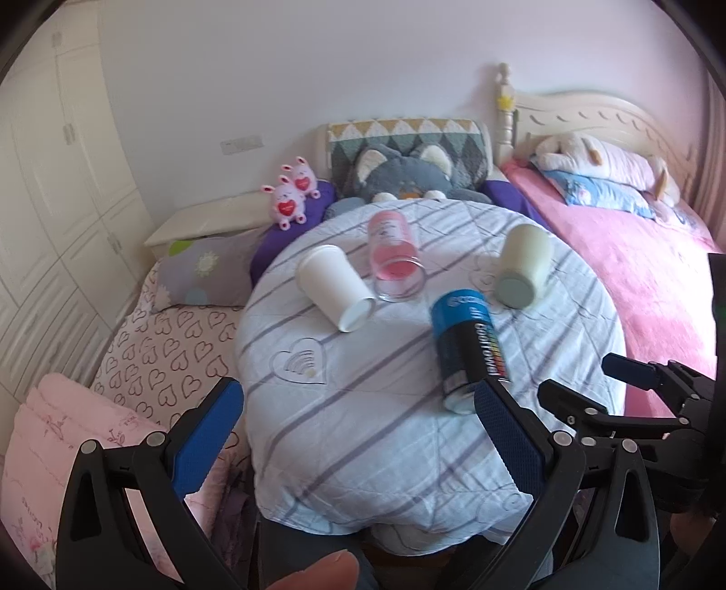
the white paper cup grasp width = 6.3 centimeters
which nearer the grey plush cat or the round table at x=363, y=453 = The round table
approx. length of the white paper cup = 11.2 centimeters
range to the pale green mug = 28.9 centimeters
